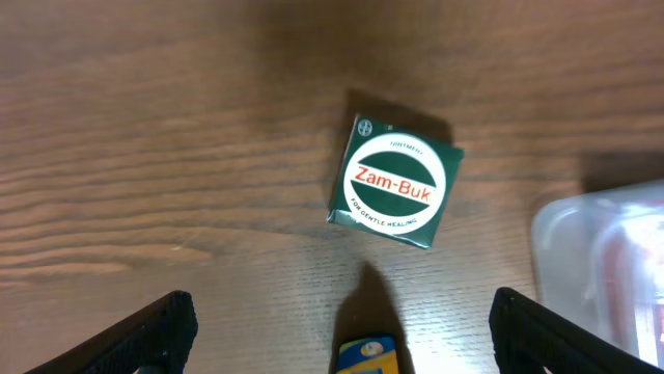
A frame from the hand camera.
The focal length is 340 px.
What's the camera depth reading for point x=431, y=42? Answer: around 20.7 cm
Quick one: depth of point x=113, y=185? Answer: around 23.4 cm
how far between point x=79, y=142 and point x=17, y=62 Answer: around 6.8 cm
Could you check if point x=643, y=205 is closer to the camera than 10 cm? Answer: no
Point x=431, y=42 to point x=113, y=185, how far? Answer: around 23.3 cm
